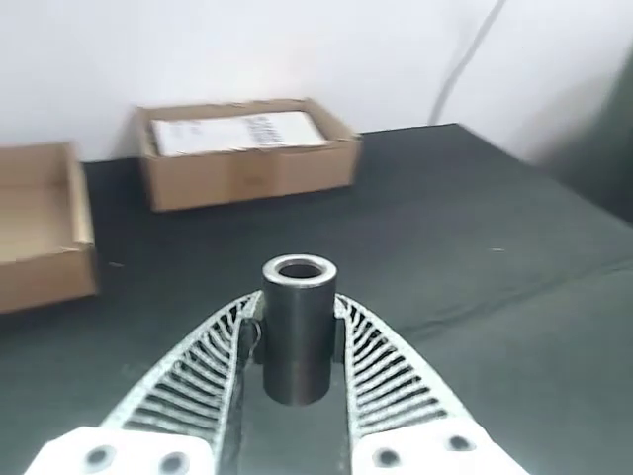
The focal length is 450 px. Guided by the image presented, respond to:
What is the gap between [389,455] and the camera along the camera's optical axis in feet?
0.252

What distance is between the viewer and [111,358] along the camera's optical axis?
26.5cm

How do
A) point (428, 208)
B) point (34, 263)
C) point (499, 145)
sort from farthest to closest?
point (499, 145) → point (428, 208) → point (34, 263)

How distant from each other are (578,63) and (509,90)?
0.125m

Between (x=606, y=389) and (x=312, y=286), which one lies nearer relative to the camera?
(x=312, y=286)

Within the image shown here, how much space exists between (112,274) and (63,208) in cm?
9.4

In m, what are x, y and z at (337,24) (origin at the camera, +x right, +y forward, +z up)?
(0.026, 0.462, 0.212)

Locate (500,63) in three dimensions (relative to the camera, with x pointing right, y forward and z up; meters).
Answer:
(0.249, 0.594, 0.220)

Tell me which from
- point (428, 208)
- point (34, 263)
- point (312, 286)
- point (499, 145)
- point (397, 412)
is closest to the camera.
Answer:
point (397, 412)

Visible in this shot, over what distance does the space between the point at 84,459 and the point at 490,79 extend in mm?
646

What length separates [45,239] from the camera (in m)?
0.338

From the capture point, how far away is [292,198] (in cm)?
42.5

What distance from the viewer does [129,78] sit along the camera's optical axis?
1.334 ft

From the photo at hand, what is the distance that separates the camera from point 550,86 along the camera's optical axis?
26.10 inches

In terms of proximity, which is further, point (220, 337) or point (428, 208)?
point (428, 208)

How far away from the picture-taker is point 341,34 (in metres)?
0.471

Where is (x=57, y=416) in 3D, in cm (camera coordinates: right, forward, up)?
(-13.2, 23.4, -9.6)

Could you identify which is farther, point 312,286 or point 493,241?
point 493,241

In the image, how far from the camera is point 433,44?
0.530m

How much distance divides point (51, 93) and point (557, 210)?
0.487m

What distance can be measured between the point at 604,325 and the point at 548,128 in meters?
0.483

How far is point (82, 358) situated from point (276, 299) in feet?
0.664

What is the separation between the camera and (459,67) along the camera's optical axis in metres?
0.569
